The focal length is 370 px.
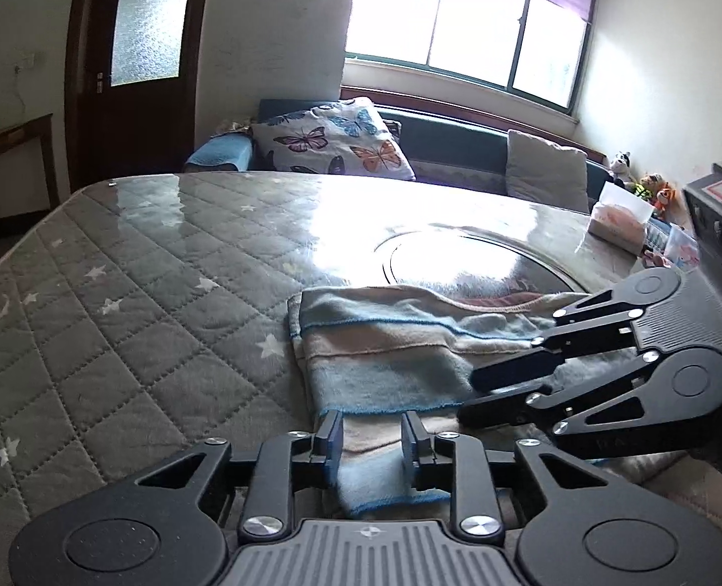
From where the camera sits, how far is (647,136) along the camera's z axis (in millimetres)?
1868

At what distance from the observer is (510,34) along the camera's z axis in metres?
2.28

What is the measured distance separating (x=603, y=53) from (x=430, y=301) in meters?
3.39

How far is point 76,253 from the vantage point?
318 millimetres

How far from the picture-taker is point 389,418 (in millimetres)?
186

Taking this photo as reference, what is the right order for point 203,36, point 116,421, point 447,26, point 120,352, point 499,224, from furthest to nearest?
point 447,26 → point 203,36 → point 499,224 → point 120,352 → point 116,421

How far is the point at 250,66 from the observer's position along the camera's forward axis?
1.63 metres

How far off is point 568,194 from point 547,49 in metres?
1.59

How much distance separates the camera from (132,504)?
56 millimetres

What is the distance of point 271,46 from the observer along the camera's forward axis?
1591 mm

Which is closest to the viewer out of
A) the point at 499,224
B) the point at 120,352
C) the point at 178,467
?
the point at 178,467

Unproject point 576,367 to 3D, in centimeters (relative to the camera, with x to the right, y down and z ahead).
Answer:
(17.2, 5.6, 25.6)

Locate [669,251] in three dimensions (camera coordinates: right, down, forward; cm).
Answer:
(175.4, -29.2, 156.5)

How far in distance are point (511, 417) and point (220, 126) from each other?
1892mm

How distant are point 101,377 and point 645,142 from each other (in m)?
2.99

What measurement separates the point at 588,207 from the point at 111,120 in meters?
3.08

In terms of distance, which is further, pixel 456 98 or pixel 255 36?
pixel 456 98

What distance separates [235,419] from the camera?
19.0cm

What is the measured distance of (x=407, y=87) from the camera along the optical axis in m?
2.30

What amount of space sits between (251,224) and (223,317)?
0.17 meters

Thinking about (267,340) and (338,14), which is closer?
(267,340)

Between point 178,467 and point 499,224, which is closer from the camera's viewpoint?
point 178,467

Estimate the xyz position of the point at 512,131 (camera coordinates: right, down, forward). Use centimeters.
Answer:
(85.7, -95.0, 186.8)
